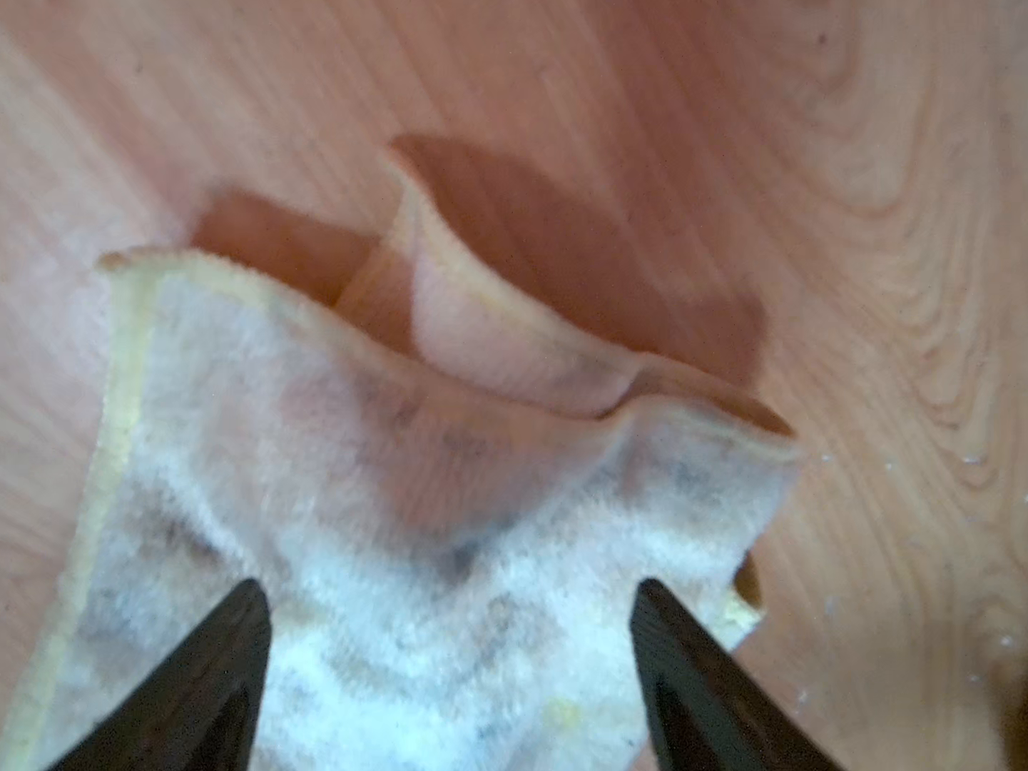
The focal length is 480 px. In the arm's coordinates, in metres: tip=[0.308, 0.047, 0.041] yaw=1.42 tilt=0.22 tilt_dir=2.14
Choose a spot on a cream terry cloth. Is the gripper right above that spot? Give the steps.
Cream terry cloth: pixel (419, 456)
Where the gripper would land: (435, 534)
Error right in the picture: about -0.003 m
Error up in the picture: about 0.019 m
Picture right, in the arm's axes = (cos(yaw), sin(yaw)) = (cos(1.42), sin(1.42)) = (0.150, 0.989)
Picture up, in the arm's axes = (-sin(yaw), cos(yaw)) = (-0.989, 0.150)
Move = error right * picture right + error up * picture up = -0.003 * (0.150, 0.989) + 0.019 * (-0.989, 0.150) = (-0.019, 0.000) m
New position = tip + move = (0.308, 0.047) + (-0.019, 0.000) = (0.289, 0.047) m
Distance to move = sqrt((-0.019)^2 + 0.000^2) = 0.019 m
Lined up (within 0.02 m)? 0.019 < 0.02, so yes
